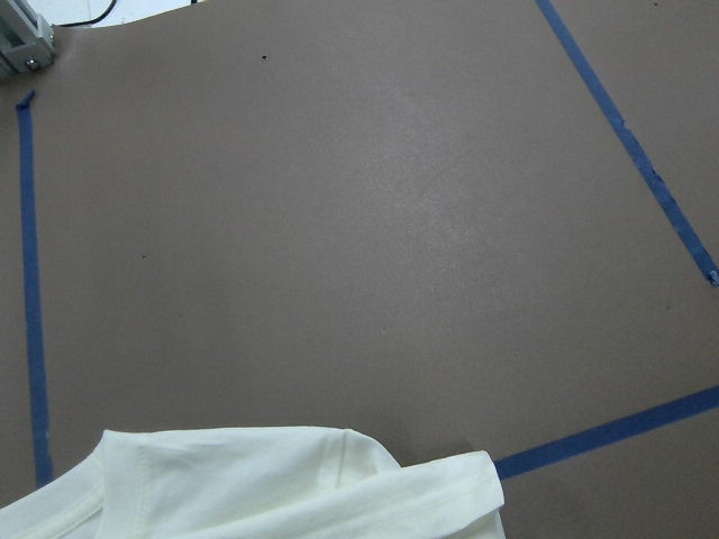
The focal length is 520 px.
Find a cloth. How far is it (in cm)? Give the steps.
Position in the image: (288, 482)
Edges: (51, 482), (499, 482)
Size in pixels = 499 - 51 = 448 px
Real size ≈ 23.9 cm
Distance from the camera = focal length · real size / size in pixels = 520 · 23.9 / 448 = 27.7 cm
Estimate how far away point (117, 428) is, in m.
0.29
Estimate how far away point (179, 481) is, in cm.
27.7
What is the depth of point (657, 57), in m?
0.36
